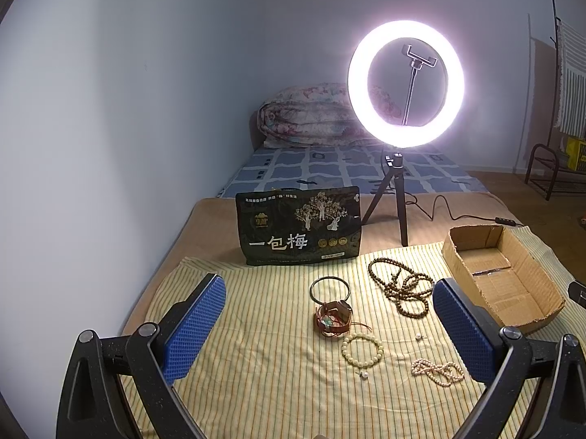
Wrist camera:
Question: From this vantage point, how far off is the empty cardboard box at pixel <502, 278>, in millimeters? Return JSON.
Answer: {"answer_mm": 410}

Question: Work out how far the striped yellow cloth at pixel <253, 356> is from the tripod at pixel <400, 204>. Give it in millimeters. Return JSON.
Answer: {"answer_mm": 422}

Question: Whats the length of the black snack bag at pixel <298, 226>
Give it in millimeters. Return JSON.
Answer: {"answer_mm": 239}

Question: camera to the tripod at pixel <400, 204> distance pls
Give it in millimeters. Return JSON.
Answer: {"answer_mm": 541}

